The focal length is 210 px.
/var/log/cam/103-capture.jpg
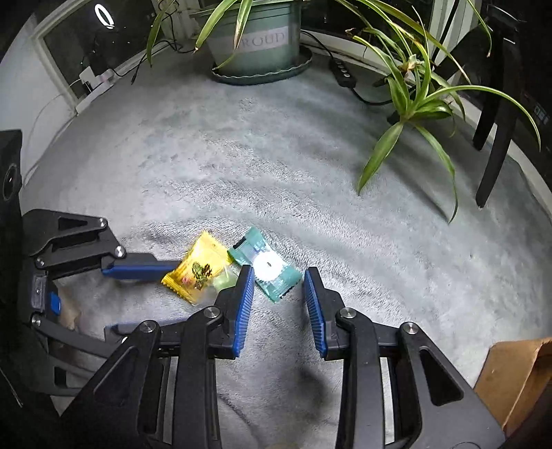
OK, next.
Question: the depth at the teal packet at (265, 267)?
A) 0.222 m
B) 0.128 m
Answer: B) 0.128 m

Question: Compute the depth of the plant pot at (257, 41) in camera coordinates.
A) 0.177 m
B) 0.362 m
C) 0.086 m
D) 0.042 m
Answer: A) 0.177 m

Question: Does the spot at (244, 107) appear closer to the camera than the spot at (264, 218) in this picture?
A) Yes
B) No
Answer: B) No

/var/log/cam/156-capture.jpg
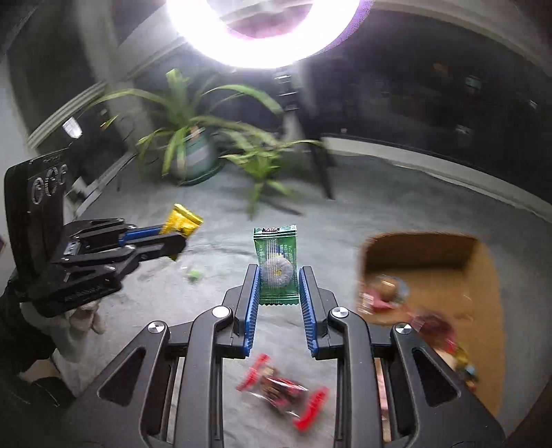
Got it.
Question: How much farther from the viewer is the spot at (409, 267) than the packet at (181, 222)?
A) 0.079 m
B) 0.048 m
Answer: B) 0.048 m

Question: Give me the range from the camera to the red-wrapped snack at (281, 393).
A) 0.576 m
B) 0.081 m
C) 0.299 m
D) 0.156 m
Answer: D) 0.156 m

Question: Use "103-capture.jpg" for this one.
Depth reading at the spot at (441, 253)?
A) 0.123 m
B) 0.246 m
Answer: A) 0.123 m

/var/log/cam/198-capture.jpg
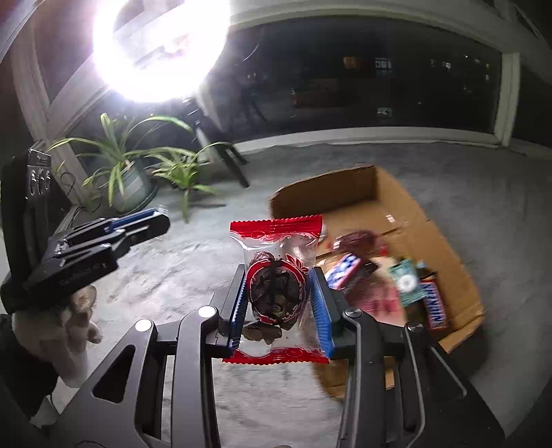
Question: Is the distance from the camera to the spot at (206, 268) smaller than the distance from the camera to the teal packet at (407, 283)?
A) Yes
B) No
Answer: B) No

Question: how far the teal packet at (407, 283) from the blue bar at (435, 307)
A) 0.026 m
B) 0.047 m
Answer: B) 0.047 m

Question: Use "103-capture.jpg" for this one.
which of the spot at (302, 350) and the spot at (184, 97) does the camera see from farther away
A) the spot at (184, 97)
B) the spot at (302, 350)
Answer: A) the spot at (184, 97)

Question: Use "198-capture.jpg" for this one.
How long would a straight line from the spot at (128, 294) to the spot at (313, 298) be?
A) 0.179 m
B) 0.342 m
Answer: B) 0.342 m

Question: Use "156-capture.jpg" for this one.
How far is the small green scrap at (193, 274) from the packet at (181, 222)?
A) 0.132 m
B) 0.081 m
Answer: A) 0.132 m

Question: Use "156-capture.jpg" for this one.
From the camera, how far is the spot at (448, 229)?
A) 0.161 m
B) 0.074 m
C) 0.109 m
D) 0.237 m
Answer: D) 0.237 m

